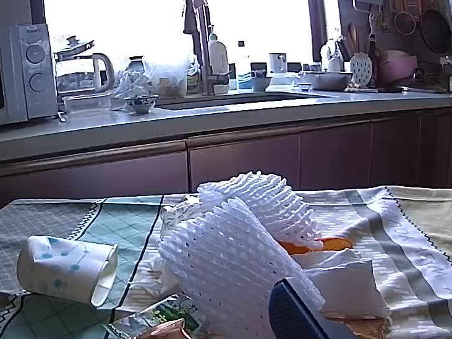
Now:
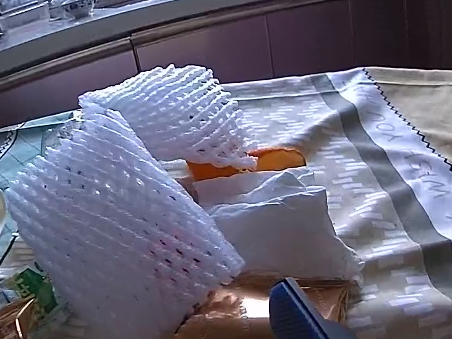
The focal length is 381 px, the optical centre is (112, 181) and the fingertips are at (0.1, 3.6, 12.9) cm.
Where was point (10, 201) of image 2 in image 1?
[165, 250]
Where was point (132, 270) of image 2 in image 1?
[260, 300]
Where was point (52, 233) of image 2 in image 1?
[202, 273]
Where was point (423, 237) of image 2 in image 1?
[428, 298]
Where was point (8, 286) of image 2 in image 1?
[144, 316]
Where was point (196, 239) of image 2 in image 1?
[299, 283]
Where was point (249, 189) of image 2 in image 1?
[319, 261]
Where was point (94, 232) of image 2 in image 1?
[234, 274]
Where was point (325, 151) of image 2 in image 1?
[358, 246]
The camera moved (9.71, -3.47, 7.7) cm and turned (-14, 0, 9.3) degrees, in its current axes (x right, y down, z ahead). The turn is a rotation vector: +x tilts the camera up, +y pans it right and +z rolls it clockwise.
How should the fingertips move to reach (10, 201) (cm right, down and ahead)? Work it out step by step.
Same point in image 1: (165, 250)
Lens distortion: small
With the camera's turn undone = (165, 250) rotated by (14, 0, -9.3) degrees = (167, 147)
Parallax in x = 167 − 10 = 157 px
Pixels from centre = 167 − 112 = 55 px
Depth = (focal length × move right − pixels from centre × move ahead) / parallax = (381 × 9.71 − 55 × 7.7) / 157 = (3699.51 − 423.5) / 157 = 3276.01 / 157 = 20.9 cm
Right of the camera = (x − centre x) × depth / focal length = (10 − 112) × 20.9 / 381 = -5.6 cm
Down from the camera = (y − centre y) × depth / focal length = (201 − 181) × 20.9 / 381 = 1.1 cm
Offset = (right, down, depth) − fingertips = (-5.6, 1.1, 20.9) − (0.1, 3.6, 12.9) = (-5.7, -2.5, 8.0) cm
Would closing now pinch that exact spot? no
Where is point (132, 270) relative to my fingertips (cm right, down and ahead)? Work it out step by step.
Same point in image 1: (260, 300)
Lens distortion: too large to triangulate
Depth ≈ 16.5 cm
Right of the camera = (x − centre x) × depth / focal length = (132 − 112) × 16.5 / 381 = 0.9 cm
Down from the camera = (y − centre y) × depth / focal length = (270 − 181) × 16.5 / 381 = 3.9 cm
Offset = (right, down, depth) − fingertips = (0.9, 3.9, 16.5) − (0.1, 3.6, 12.9) = (0.8, 0.3, 3.6) cm
Would closing now pinch that exact spot? no
